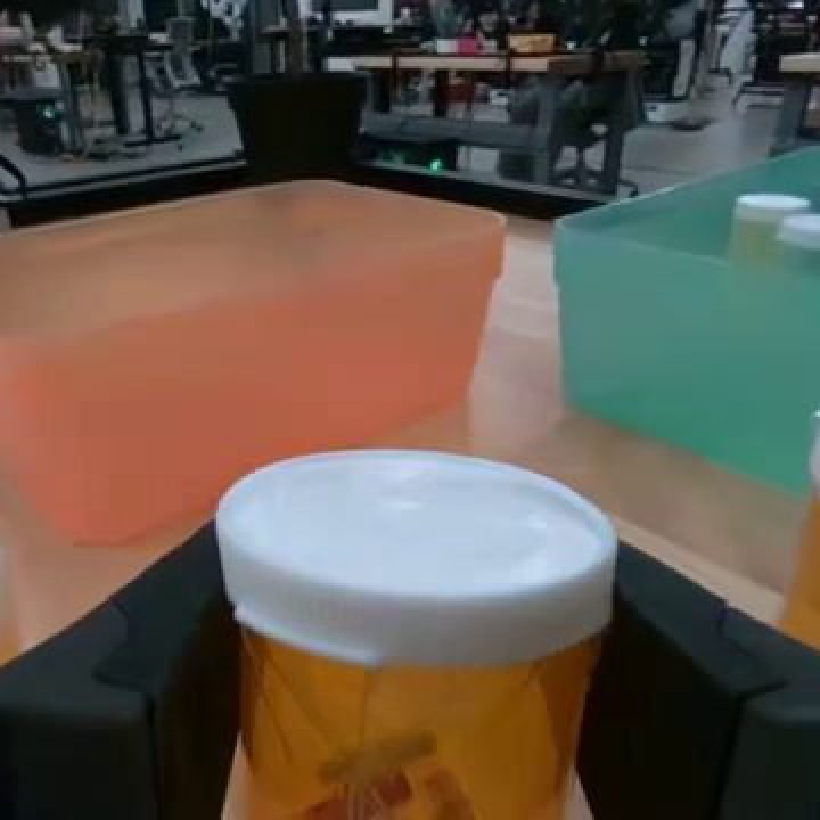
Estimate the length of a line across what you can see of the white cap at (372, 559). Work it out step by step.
Real size ≈ 4.0 cm
Endpoints: (222, 559), (613, 559)
Size in the image = 613 − 222 = 391 px
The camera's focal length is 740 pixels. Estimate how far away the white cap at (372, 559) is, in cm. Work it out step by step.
Depth = focal length × real size ÷ size in the image = 740 × 4.0 ÷ 391 = 7.6 cm
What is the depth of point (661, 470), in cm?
24.3
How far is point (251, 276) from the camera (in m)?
0.339
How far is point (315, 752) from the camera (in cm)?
6.9
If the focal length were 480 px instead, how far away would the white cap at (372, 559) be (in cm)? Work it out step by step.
Depth = focal length × real size ÷ size in the image = 480 × 4.0 ÷ 391 = 4.9 cm
